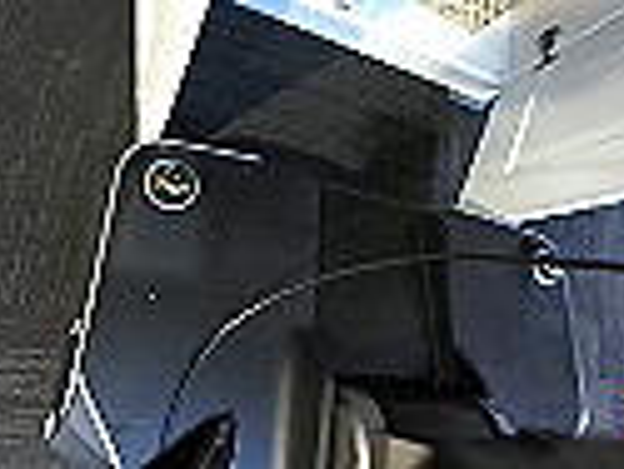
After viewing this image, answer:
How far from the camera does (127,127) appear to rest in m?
0.706

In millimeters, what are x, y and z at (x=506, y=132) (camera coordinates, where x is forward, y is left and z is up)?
(846, -359, 189)

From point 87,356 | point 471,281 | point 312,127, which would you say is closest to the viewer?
point 87,356

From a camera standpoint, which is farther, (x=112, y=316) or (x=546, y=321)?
(x=546, y=321)

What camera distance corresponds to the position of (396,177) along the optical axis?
3.093ft

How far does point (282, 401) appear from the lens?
1.432ft

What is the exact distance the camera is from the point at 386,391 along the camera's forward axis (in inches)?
17.69

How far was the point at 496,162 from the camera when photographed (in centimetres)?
85.7

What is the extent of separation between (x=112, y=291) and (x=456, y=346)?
0.407 metres

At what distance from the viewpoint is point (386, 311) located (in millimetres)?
568

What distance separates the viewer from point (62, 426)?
1.248 ft

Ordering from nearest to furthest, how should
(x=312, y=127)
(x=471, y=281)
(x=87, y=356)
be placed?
(x=87, y=356), (x=471, y=281), (x=312, y=127)

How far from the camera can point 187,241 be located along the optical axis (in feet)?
1.466

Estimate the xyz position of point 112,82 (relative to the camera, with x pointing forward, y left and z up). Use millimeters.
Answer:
(706, 319, 243)

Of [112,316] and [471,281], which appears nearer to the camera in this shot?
[112,316]

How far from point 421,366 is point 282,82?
1.903 ft

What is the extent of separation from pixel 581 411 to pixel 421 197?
1.604 feet

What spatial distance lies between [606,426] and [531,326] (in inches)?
25.07

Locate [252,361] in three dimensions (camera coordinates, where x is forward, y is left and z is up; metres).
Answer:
(0.439, 0.059, -0.126)

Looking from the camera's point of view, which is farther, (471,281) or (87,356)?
(471,281)

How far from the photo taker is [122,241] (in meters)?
0.418

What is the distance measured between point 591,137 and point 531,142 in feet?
0.354

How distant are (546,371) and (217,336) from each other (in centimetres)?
46.6
